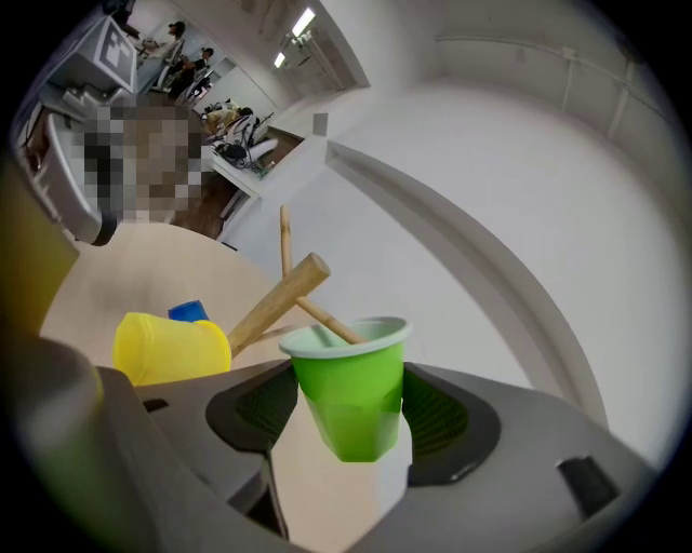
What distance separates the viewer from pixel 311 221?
3.549 ft

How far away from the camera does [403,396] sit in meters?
0.079

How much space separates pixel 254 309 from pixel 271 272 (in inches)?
41.77

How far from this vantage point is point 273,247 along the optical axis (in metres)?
1.175

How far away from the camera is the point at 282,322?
534mm

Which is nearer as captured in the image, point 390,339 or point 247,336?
point 390,339

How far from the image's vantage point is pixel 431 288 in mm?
607

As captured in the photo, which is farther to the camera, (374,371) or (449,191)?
(449,191)

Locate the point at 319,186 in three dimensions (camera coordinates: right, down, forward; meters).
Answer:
(-0.223, -0.751, 1.206)

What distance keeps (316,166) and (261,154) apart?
20.51 inches

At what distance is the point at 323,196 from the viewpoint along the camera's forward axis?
3.697 feet

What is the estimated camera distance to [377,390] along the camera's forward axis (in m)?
0.065

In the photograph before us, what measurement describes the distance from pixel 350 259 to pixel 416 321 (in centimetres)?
43.4

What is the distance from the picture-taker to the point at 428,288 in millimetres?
613

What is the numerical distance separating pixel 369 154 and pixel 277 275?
0.954 meters

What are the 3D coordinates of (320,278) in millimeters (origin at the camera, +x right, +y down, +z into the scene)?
(-18, 0, 108)

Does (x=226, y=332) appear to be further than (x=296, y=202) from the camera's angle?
No

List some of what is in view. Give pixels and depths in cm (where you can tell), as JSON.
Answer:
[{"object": "yellow cup", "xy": [174, 348]}, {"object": "mug tree", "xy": [276, 304], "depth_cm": 11.2}, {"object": "blue cup", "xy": [189, 312]}]
